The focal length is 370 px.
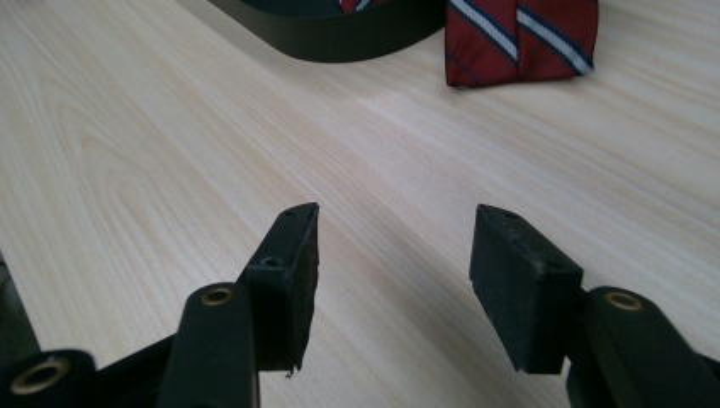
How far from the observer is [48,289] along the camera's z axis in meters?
0.184

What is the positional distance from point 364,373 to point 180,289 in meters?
0.091

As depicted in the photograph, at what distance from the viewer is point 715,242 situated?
124 mm

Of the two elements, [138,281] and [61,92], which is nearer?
[138,281]

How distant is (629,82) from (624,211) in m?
0.059

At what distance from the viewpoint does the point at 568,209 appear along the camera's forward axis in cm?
13.9

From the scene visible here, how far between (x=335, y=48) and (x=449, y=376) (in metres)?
0.155

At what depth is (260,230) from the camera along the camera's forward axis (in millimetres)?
167

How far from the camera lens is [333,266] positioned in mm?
153

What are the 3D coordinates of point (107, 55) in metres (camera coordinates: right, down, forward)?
(-0.170, -0.102, 0.248)

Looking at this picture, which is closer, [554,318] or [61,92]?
[554,318]

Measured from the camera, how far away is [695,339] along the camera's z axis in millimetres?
115

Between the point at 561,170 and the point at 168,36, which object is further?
the point at 168,36

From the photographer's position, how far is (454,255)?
0.142 meters

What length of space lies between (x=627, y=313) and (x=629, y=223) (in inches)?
3.46

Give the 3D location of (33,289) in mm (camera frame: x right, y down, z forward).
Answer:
(-165, 43, 186)

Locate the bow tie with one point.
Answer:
(520, 38)

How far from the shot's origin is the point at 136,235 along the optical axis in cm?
18.3
